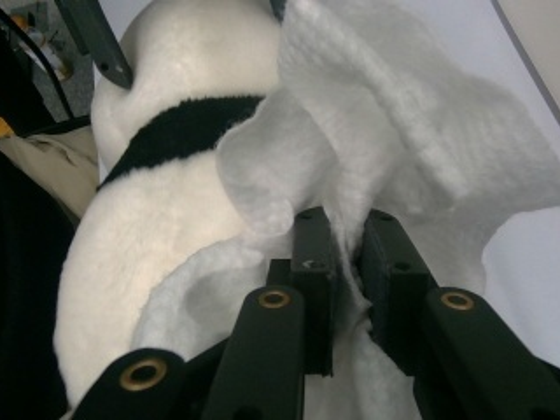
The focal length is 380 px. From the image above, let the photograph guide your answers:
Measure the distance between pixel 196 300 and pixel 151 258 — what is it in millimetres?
35

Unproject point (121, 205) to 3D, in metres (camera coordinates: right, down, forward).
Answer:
(-0.052, -0.001, 0.129)

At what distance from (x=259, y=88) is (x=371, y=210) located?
0.240 ft

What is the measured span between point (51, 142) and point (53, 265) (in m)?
0.140

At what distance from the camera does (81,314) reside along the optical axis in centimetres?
12.0

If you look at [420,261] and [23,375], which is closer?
[420,261]

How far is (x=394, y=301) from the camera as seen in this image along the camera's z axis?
7.6 centimetres

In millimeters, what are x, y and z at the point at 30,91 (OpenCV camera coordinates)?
(-344, -164, 546)

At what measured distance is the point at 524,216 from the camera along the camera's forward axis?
0.229 metres

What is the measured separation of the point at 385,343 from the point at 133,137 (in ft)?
0.414

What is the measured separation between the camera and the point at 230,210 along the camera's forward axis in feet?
0.359

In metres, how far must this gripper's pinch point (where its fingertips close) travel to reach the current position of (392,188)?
0.029

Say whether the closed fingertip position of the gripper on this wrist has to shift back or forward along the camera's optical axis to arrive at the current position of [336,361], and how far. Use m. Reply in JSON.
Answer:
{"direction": "back", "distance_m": 0.027}

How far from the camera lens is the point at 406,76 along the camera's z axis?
0.105 m

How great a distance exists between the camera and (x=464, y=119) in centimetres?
10.6

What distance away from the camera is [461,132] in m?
0.106

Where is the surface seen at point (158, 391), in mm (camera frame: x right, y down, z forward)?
(-17, 25, 54)

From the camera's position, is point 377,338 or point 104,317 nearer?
point 377,338

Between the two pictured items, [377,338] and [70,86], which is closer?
[377,338]

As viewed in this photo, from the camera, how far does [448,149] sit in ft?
0.350

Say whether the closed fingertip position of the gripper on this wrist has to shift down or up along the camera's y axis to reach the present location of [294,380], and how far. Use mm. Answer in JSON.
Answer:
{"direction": "down", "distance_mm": 17}

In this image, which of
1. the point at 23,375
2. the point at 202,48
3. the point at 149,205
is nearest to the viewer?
the point at 149,205

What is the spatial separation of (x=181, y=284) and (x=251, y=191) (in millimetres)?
35

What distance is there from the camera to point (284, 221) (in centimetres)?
11.0

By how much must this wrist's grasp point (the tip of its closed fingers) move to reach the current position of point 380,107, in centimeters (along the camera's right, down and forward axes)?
(1.4, -3.8, 0.1)

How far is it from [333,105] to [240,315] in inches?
2.94

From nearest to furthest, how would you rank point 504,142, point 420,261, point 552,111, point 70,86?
point 420,261
point 504,142
point 552,111
point 70,86
